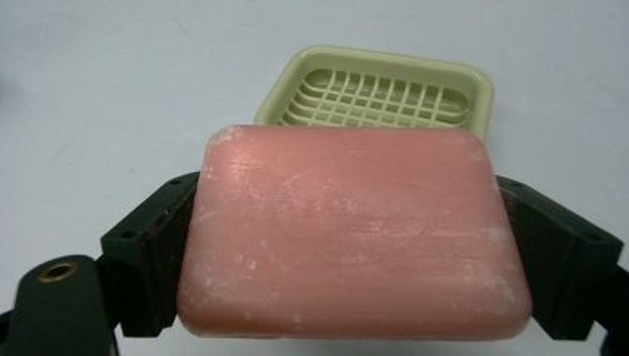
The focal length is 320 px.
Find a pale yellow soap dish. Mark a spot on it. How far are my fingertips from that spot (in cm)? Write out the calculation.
Where the fingertips would meet: pixel (339, 196), depth ~ 11.2 cm
Pale yellow soap dish: pixel (386, 92), depth ~ 20.8 cm
Forward = object depth - fingertip depth = 20.8 - 11.2 = 9.6 cm
Right of the fingertips ~ 3.8 cm
Down from the fingertips ~ -6.2 cm
Straight-line distance = sqrt(forward**2 + right**2 + down**2) = sqrt(9.6**2 + 3.8**2 + (-6.2)**2) = 12.0 cm
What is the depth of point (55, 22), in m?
0.352
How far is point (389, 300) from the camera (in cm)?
6.2
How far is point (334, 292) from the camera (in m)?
0.062
